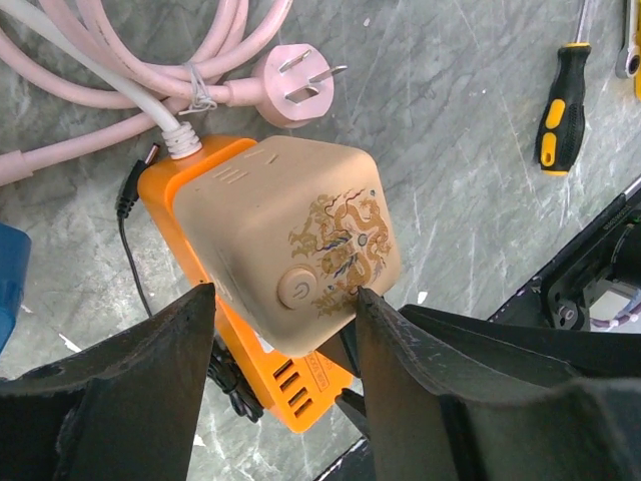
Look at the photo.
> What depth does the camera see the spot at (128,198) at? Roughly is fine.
7 in
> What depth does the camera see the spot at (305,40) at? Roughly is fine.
8 in
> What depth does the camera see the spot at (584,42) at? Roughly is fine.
12 in
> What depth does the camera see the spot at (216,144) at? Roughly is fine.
7 in
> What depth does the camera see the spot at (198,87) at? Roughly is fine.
7 in
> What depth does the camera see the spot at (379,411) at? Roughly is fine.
4 in
